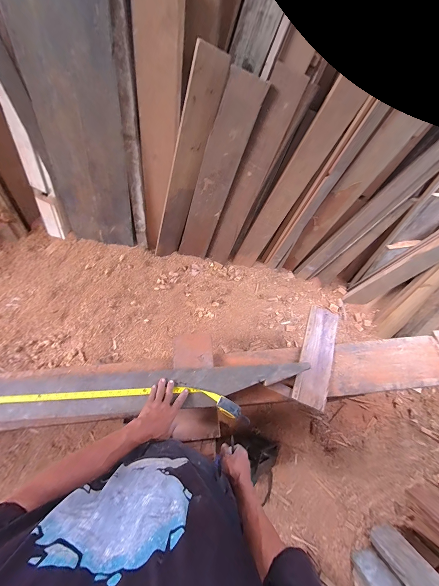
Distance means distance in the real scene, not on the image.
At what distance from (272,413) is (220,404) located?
31.15 inches

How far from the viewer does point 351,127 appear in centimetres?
76.9

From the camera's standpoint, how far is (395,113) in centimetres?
73.1

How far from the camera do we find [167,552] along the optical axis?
8.48 inches

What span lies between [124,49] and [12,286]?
3.468 feet

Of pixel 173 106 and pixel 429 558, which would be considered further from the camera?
pixel 429 558

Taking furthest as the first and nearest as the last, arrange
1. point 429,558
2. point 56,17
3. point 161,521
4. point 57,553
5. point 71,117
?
point 429,558
point 71,117
point 56,17
point 161,521
point 57,553

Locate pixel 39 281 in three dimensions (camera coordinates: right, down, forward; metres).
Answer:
(-0.848, -0.052, 1.067)

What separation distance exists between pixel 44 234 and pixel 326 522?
1.939 metres

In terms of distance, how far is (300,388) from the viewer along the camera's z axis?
0.778m

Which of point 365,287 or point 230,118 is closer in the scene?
point 230,118

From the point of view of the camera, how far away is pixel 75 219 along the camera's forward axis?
1.030 metres

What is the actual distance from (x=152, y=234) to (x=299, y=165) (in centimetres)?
69.0

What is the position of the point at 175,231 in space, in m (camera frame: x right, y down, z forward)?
(-0.212, -0.294, 1.080)

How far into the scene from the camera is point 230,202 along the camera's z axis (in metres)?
0.962

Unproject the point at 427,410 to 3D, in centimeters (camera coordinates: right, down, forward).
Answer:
(114.8, 64.6, 124.7)

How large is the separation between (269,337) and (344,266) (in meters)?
0.587

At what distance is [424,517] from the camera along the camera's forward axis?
1.049 m

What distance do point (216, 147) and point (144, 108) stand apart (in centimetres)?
25.7

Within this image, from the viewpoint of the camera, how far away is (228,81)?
2.264 feet

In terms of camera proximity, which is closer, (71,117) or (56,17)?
(56,17)

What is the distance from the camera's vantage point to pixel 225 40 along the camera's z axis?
68.0 cm

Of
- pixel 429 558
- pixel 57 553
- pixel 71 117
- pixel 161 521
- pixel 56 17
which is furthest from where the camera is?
pixel 429 558
